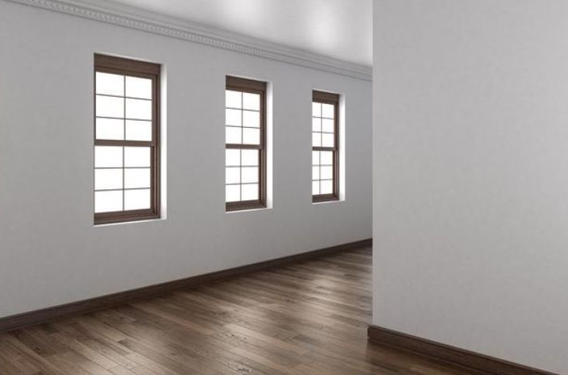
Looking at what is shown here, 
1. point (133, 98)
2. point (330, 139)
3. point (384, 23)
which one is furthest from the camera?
point (330, 139)

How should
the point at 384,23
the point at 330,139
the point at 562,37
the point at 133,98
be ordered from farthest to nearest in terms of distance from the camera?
the point at 330,139 → the point at 133,98 → the point at 384,23 → the point at 562,37

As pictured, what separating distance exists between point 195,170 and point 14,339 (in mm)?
2476

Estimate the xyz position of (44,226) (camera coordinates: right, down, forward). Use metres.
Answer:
(-2.14, 0.34, 4.35)

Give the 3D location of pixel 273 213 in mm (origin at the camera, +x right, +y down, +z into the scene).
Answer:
(-141, 336, 6622)

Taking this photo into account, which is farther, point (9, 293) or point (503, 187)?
point (9, 293)

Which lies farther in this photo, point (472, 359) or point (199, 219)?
point (199, 219)

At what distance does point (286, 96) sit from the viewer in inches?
265

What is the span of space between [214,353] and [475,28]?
298 centimetres

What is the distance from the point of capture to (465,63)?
357 centimetres

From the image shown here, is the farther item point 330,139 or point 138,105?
point 330,139

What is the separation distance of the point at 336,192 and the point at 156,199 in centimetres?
338

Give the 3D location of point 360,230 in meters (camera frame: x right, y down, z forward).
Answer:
(1.22, 0.69, 8.21)

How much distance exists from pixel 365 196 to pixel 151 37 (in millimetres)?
4554

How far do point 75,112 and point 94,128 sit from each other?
287mm

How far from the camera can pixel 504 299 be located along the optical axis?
346 centimetres

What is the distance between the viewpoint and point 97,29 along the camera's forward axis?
4632mm

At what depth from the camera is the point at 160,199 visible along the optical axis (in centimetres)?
536

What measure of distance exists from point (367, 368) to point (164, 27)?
3778 mm

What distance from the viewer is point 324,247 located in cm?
747

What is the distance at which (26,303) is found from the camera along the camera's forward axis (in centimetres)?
425

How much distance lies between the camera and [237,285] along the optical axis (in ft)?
18.9

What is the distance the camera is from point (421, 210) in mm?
3852
